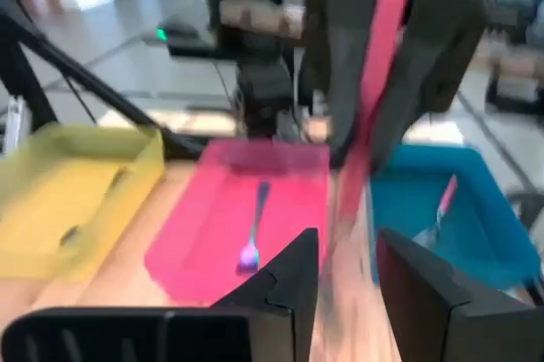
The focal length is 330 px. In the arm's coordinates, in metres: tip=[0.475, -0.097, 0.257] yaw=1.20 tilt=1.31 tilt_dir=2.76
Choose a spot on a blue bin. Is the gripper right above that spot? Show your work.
Blue bin: pixel (472, 216)
Where the gripper would land: below the picture
Error right in the picture ≈ 0.236 m
Error up in the picture ≈ 0.293 m
Picture right, in the arm's axes = (cos(yaw), sin(yaw)) = (cos(1.20), sin(1.20)) = (0.362, 0.932)
Picture up, in the arm's axes = (-sin(yaw), cos(yaw)) = (-0.932, 0.362)
Move = error right · picture right + error up · picture up = 0.236 · (0.362, 0.932) + 0.293 · (-0.932, 0.362) = (-0.188, 0.326) m
Goal = tip + move = (0.475, -0.097) + (-0.188, 0.326) = (0.287, 0.229) m
Length of the move = √((-0.188)² + 0.326²) = 0.376 m
Lined up (within 0.02 m)? 0.376 ≥ 0.02, so no
